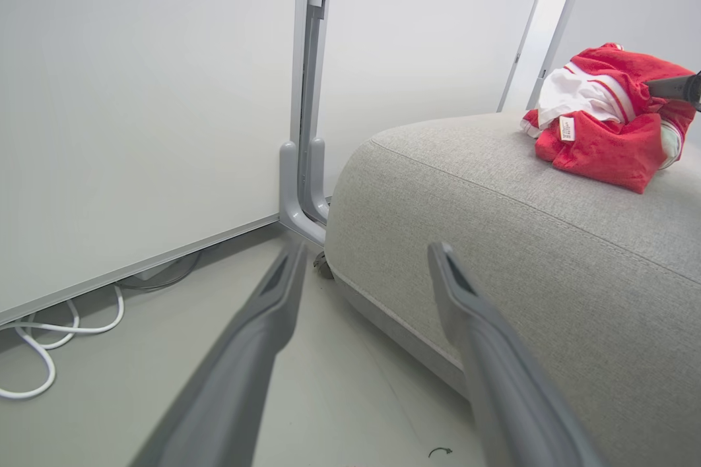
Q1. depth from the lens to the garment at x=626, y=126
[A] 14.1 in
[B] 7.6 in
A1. [A]

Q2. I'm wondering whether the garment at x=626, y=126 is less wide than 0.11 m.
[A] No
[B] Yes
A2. [A]

